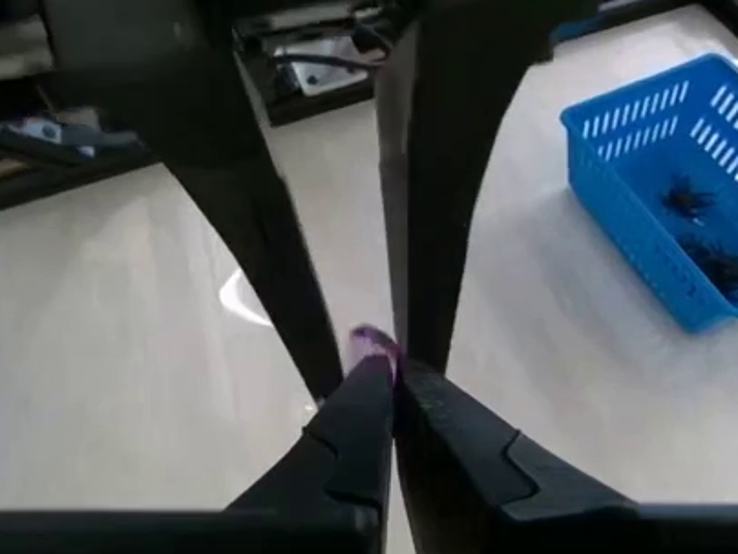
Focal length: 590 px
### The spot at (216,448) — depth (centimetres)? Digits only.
32.2

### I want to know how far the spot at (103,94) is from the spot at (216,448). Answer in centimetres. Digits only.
27.0

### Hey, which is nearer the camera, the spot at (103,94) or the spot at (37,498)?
spot at (103,94)

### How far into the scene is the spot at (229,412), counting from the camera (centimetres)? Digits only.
33.3

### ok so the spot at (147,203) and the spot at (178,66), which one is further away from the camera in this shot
spot at (147,203)

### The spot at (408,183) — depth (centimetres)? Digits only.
10.2

